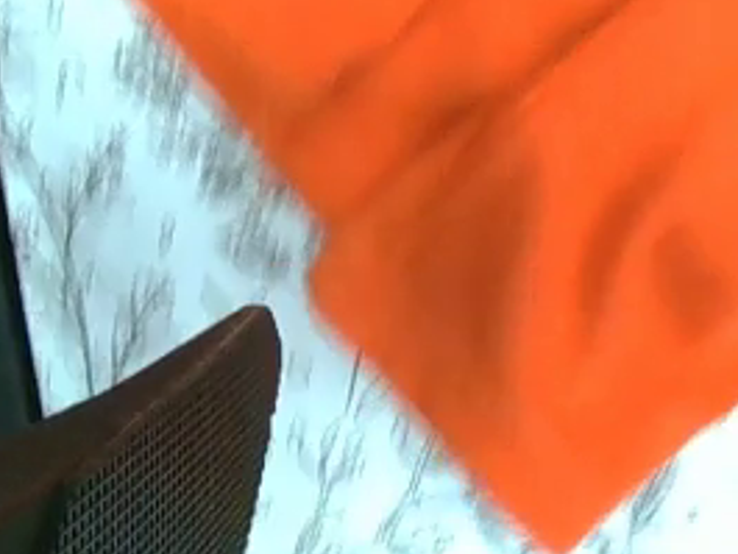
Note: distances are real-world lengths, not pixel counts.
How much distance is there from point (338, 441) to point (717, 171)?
10.1 centimetres

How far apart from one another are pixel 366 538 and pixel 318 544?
0.035 feet

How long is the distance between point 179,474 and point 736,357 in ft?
0.459

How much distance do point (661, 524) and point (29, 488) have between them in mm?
179

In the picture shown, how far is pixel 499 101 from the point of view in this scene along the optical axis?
212mm

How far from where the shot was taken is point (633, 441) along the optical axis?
8.75 inches

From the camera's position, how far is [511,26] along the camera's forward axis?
212 mm

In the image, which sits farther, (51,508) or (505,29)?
(505,29)

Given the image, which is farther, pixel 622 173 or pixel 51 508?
pixel 622 173

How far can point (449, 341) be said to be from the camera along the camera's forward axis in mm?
218

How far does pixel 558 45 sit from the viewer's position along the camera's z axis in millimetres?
211

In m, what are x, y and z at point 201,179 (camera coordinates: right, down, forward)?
(-0.034, -0.021, 0.234)

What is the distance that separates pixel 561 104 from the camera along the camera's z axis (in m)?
0.205

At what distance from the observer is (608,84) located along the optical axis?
0.669 feet

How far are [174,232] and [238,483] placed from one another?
4.37 inches

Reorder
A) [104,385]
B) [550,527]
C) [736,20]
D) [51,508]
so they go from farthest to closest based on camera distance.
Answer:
[104,385] → [550,527] → [736,20] → [51,508]

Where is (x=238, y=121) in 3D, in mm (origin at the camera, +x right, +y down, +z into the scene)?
(-26, -32, 227)

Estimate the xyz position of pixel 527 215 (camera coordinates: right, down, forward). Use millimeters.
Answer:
(31, -12, 210)

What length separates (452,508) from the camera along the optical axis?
24.7 cm

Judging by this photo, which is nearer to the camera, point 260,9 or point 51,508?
point 51,508

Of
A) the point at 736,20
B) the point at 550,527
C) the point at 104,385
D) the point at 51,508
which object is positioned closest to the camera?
the point at 51,508

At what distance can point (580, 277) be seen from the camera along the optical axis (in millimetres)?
213

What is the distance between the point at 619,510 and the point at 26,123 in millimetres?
151
